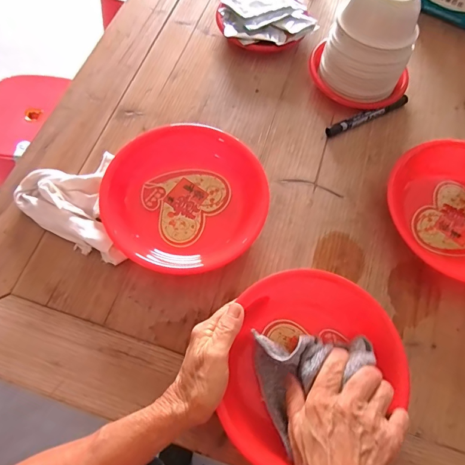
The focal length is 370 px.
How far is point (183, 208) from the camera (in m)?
0.426
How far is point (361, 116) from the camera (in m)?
0.521
